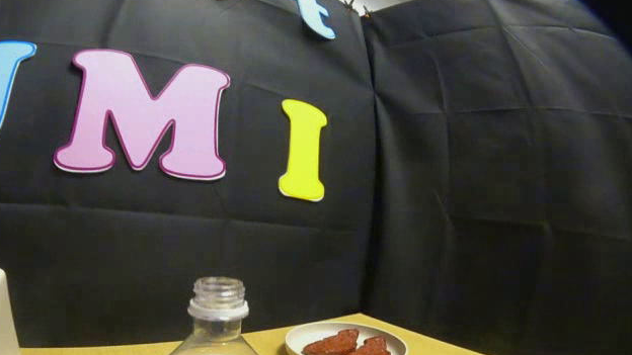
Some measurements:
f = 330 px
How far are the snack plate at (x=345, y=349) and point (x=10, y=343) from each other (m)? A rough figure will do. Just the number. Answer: 0.46
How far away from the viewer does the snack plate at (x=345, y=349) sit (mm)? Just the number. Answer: 454
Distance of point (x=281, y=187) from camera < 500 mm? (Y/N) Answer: N
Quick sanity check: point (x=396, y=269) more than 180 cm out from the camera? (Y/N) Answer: N
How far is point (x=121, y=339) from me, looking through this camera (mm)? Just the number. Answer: 439
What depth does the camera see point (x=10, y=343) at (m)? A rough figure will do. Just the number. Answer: 0.17
